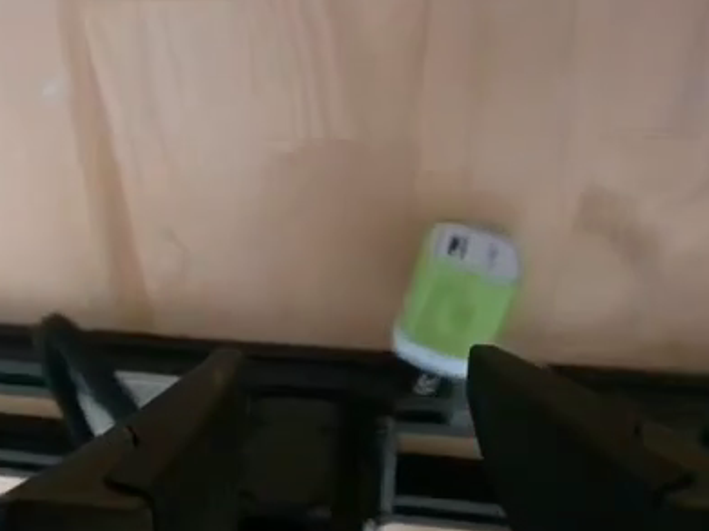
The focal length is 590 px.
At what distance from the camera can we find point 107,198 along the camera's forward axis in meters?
0.191

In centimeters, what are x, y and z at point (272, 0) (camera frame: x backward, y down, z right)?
(-15.1, -6.9, -2.1)

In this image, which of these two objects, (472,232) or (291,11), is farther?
(472,232)

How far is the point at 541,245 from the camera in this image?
190 mm

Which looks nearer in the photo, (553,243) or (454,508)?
(553,243)

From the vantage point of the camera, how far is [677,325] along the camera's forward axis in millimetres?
205

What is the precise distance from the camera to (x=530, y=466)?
0.280 feet

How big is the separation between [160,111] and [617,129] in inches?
5.10

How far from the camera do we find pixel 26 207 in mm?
196

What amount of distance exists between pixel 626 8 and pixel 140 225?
6.14 inches

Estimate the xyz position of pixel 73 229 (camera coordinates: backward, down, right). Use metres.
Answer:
(-0.200, -0.013, -0.100)

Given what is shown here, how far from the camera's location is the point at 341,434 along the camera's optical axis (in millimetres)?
186

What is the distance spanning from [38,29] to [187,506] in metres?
0.149

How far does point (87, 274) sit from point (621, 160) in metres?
0.182

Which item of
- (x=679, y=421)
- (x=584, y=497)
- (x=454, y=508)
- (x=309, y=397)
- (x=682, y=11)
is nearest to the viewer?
(x=584, y=497)

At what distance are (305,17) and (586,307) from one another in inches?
5.10

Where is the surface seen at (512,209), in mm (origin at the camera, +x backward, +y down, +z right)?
(-183, -17, 47)

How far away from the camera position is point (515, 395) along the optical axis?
89 millimetres

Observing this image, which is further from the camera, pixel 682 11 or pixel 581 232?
pixel 581 232

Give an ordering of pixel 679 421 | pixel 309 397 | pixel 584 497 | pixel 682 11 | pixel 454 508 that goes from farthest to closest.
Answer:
pixel 454 508 > pixel 679 421 > pixel 309 397 > pixel 682 11 > pixel 584 497

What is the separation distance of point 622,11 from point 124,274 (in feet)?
0.576

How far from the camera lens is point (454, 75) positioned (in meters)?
0.160

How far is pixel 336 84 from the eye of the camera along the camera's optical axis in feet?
0.535
